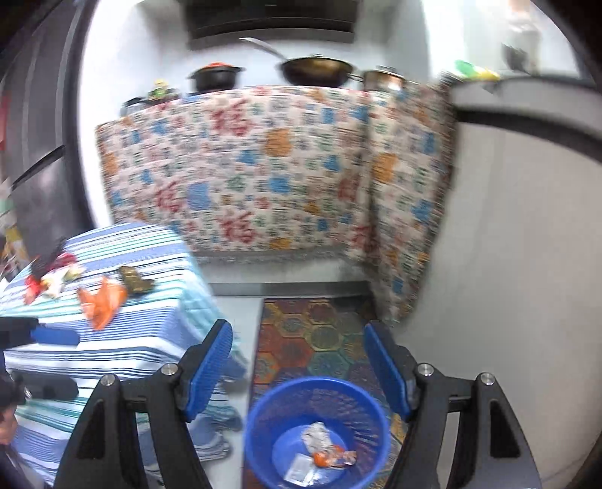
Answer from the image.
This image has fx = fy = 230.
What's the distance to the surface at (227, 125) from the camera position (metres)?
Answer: About 0.553 m.
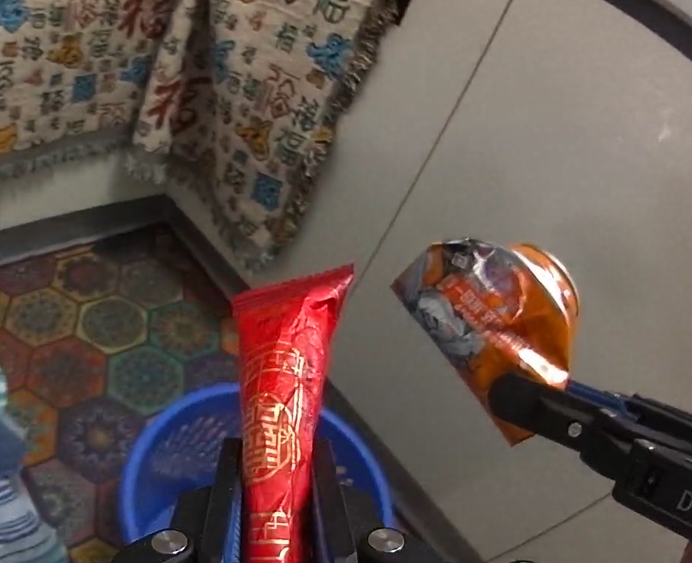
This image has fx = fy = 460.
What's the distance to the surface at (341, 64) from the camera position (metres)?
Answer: About 0.498 m.
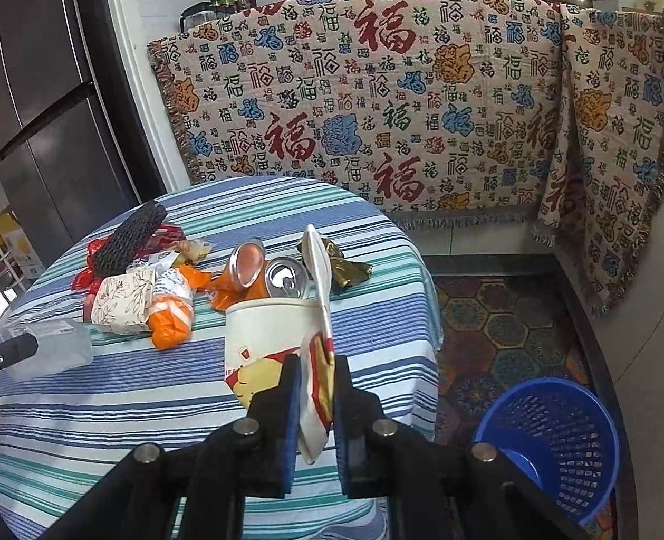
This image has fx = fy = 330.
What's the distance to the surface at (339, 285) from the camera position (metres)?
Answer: About 0.306 m.
